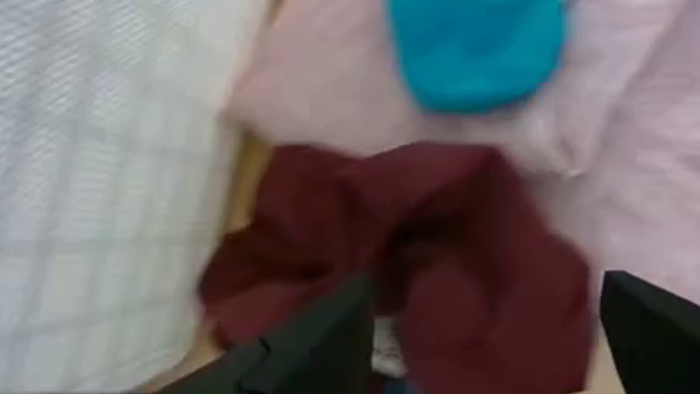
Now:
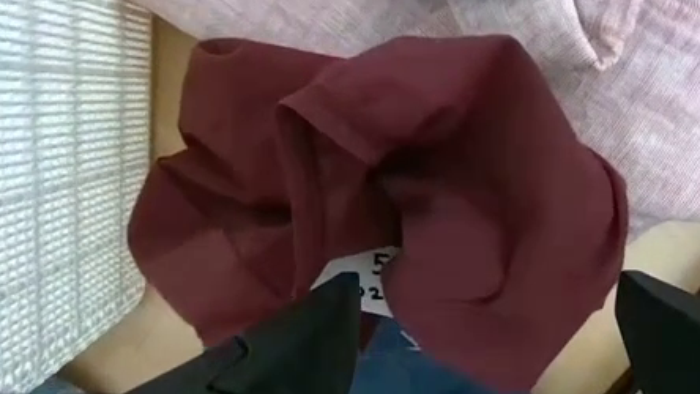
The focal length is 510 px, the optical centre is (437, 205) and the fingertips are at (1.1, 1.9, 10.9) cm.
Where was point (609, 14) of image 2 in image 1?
[576, 138]
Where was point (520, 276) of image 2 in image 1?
[503, 319]
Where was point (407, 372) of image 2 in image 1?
out of view
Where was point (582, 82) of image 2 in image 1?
[561, 190]
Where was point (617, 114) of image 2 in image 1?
[591, 215]
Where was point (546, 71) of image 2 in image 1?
[528, 177]
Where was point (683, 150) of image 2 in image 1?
[646, 247]
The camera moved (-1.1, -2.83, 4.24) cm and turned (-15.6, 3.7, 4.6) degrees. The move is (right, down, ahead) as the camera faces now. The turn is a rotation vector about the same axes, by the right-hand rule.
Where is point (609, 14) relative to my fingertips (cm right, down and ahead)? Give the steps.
Same point in image 1: (576, 138)
Lens distortion: small
Without the rotation = (576, 138) rotated by (15.6, -3.7, -4.6) degrees = (539, -21)
Shift in x = 539 - 609 = -70 px
Pixels from centre = 539 - 437 = 102 px
Depth = (focal length * move right - pixels from centre * move ahead) / shift = (510 * (-1.1) - 102 * 4.24) / (-70) = (-561 - 432.48) / (-70) = -993.48 / (-70) = 14.2 cm
Right of the camera = (x - centre x) * depth / focal length = (609 - 437) * 14.2 / 510 = 4.8 cm
Down from the camera = (y - centre y) * depth / focal length = (14 - 205) * 14.2 / 510 = -5.3 cm
From the fingertips = (right, down, depth) - fingertips = (4.8, -5.3, 14.2) - (1.1, 1.9, 10.9) = (3.7, -7.2, 3.3) cm
If I closed now, would that point be between the fingertips? no
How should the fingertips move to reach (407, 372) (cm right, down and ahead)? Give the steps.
Same point in image 1: out of view, so can't triangulate
Depth: about 22.3 cm
Right of the camera = (x - centre x) * depth / focal length = (407 - 437) * 22.3 / 510 = -1.3 cm
Down from the camera = (y - centre y) * depth / focal length = (372 - 205) * 22.3 / 510 = 7.3 cm
From the fingertips = (right, down, depth) - fingertips = (-1.3, 7.3, 22.3) - (1.1, 1.9, 10.9) = (-2.4, 5.4, 11.4) cm
If I closed now, would that point be between the fingertips? no
